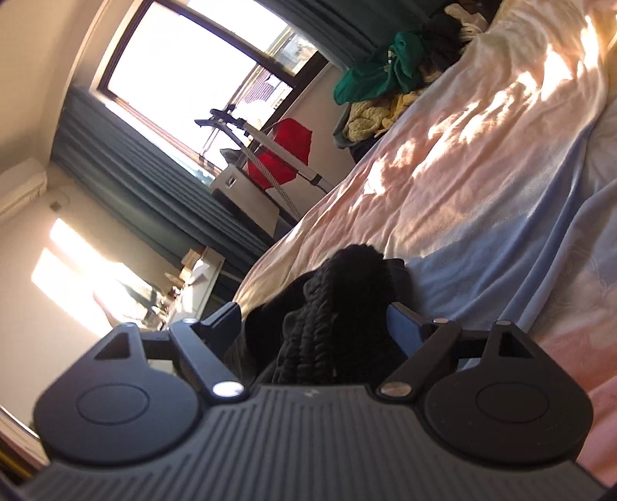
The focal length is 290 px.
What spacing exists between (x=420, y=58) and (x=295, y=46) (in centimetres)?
88.7

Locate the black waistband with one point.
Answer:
(339, 304)

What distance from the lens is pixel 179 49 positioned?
153.8 cm

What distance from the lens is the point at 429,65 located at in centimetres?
102.1

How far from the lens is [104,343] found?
0.215 ft

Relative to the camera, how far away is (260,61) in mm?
1572

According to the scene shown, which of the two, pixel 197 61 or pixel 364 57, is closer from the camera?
pixel 364 57

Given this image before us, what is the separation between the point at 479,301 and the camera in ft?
0.71

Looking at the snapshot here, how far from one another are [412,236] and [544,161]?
7.86 inches

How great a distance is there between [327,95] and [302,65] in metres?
0.28

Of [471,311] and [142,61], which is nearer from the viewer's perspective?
[471,311]

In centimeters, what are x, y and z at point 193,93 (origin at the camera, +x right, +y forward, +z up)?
(-86.9, 173.4, 105.0)

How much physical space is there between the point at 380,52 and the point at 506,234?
148.1cm

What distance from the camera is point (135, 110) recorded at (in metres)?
1.77

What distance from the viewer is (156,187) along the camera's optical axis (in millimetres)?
1857

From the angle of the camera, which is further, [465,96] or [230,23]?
[230,23]

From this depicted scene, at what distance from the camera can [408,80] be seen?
1119mm

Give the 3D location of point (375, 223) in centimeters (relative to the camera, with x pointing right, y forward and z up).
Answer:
(10.0, 46.6, 2.8)
